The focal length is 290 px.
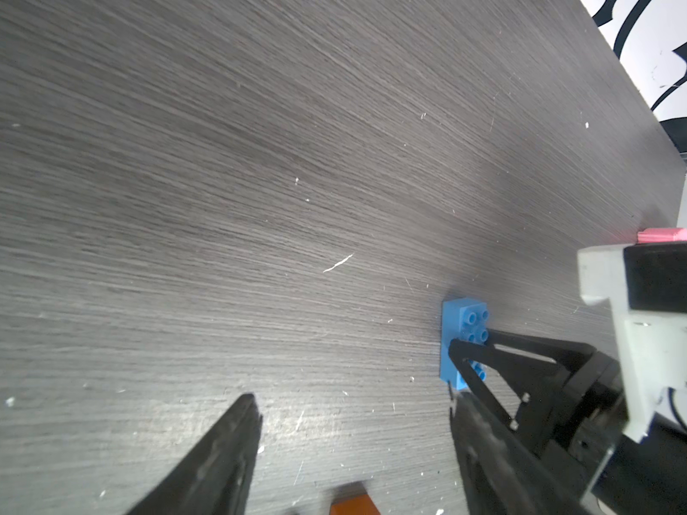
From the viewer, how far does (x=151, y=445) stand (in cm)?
15.1

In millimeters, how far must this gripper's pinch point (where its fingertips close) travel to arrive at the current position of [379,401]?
134

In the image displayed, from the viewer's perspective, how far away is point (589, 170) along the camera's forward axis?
0.343 m

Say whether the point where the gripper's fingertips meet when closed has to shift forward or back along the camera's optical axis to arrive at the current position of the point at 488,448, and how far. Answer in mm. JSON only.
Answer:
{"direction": "back", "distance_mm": 25}

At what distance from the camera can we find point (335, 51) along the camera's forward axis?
177 mm

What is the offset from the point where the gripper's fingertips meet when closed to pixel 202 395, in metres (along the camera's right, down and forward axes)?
(-0.078, 0.022, 0.063)

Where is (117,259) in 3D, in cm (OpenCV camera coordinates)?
(-10.5, 0.1, 13.7)

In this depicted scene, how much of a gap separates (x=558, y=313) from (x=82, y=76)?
441mm

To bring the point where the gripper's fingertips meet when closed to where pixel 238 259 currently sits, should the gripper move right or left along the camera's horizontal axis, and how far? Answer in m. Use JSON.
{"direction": "left", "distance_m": 0.061}

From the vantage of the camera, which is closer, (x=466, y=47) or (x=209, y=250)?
(x=209, y=250)

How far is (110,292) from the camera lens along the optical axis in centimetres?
13.7

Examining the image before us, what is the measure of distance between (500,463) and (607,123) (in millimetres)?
466

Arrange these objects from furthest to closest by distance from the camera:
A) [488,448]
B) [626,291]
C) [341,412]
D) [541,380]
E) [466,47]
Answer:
[466,47], [341,412], [541,380], [626,291], [488,448]

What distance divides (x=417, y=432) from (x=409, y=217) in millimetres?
165

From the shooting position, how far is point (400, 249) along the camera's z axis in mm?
215

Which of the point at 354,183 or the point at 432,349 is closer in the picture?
the point at 354,183

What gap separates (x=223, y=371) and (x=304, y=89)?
0.160 m

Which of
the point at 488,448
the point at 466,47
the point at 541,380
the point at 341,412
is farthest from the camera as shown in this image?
the point at 466,47

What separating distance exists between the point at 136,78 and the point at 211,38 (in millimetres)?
41

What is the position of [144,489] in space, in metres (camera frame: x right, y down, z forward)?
(-0.100, 0.109, 0.151)

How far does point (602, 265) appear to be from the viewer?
14.2cm

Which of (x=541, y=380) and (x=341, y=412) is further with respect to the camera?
(x=341, y=412)

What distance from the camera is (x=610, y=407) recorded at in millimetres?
154

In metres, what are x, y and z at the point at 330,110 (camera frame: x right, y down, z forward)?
(-0.008, -0.087, 0.179)

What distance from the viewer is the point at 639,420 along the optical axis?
5.66 inches

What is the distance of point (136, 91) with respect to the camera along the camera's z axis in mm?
134

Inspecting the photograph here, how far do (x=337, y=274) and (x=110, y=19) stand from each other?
16.1 cm
